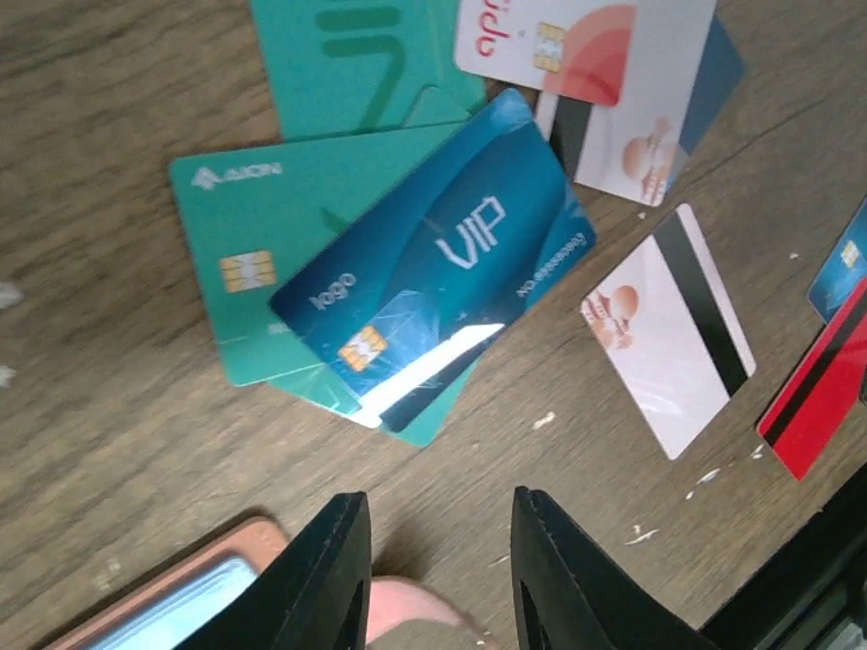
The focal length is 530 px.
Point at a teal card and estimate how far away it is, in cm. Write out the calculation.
Pixel: (350, 67)
Opposite edges: (266, 71), (451, 50)
Span in the image = √((451 - 266)² + (71 - 50)²) = 186 px
Real span ≈ 4.6 cm
Distance = focal length × real span / span in the image = 530 × 4.6 / 186 = 13.1 cm
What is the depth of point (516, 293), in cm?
15.6
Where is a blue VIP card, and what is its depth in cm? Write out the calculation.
Pixel: (408, 297)
Opposite edges: (331, 366), (559, 164)
Span in the image = √((559 - 331)² + (366 - 164)²) = 305 px
Real span ≈ 8.5 cm
Distance = focal length × real span / span in the image = 530 × 8.5 / 305 = 14.8 cm
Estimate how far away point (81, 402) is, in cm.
11.8
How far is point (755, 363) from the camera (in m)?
0.217
